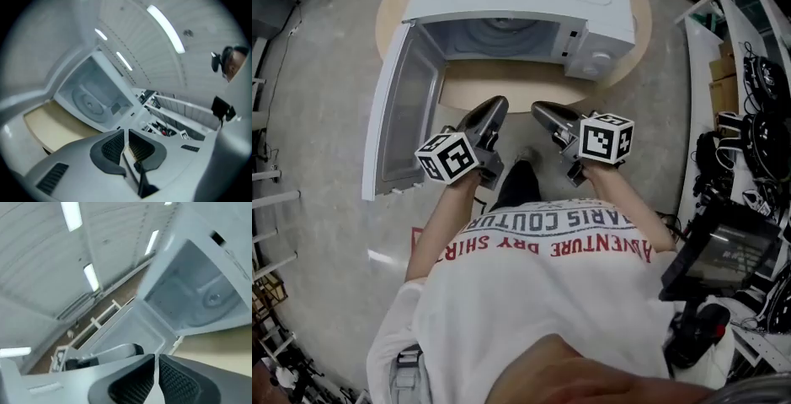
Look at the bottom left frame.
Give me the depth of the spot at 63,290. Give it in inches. Maybe 128.1 inches.
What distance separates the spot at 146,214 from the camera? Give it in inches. Somewhere near 111.3 inches.
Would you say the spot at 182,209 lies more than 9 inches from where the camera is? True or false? False
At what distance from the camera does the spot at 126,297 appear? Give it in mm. Approximately 4993 millimeters.
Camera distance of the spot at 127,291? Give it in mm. 5072 millimeters or so.
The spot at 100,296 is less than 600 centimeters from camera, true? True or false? True
